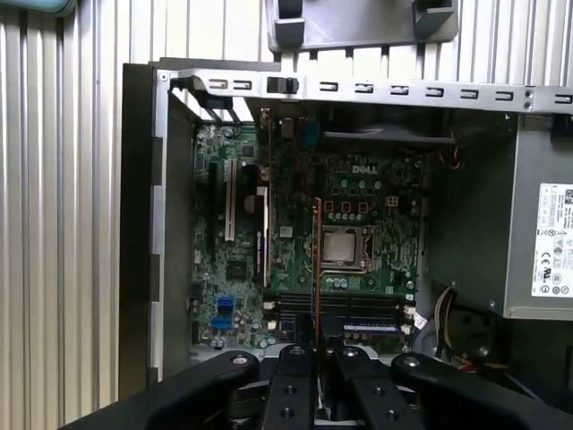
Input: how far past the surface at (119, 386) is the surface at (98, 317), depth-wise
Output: Roughly 17.0 cm farther from the camera.
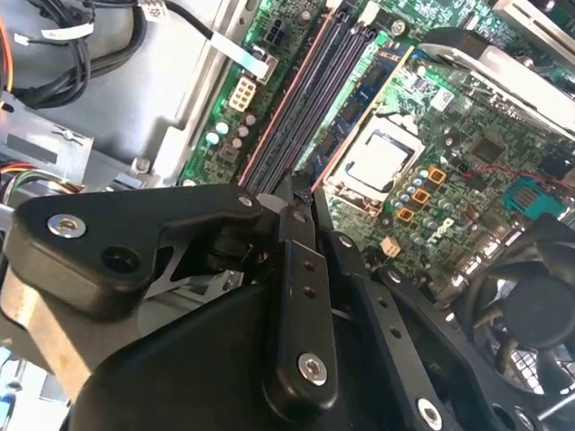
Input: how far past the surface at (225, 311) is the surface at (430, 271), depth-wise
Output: Roughly 23.6 cm farther from the camera.
